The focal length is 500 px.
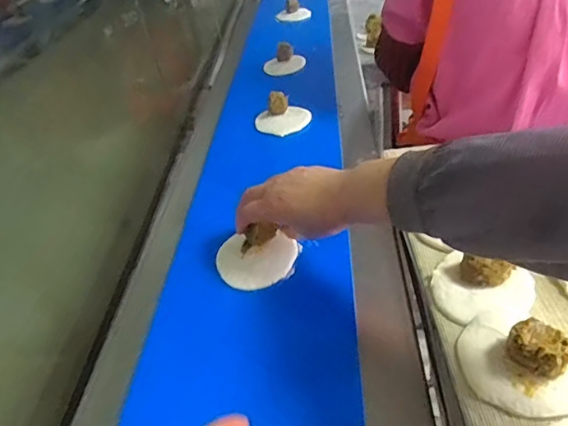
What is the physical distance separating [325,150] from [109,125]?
5.607ft

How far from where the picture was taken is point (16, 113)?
2.18 m

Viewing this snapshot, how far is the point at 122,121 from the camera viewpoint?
2328 millimetres

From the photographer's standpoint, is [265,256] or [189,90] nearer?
[265,256]

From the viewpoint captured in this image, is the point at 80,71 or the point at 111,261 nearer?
the point at 111,261

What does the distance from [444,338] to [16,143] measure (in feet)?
7.18

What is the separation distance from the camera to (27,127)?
7.199 ft

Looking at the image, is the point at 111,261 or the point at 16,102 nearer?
the point at 111,261

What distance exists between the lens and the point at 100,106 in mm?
2297

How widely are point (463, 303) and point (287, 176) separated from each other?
20.4cm

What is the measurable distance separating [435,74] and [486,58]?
91mm

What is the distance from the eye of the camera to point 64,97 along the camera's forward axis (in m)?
2.23

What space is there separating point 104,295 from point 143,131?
1.10 m

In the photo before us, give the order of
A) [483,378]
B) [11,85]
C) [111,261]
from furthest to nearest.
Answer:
[11,85] > [111,261] > [483,378]

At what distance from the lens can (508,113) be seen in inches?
28.27

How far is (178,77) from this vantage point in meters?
2.21

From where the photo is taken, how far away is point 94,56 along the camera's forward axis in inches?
87.61

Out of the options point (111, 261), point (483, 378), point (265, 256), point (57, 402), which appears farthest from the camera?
point (111, 261)

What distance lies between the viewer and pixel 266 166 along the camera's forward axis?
819mm

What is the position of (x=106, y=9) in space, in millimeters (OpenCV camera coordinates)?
(-752, -862, 2132)

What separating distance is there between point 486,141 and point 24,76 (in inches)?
91.65

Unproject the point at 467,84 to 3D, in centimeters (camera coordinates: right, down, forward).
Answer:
(26.8, -18.8, 72.4)

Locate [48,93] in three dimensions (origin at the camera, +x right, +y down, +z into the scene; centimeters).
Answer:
(-103.3, -52.4, 221.0)
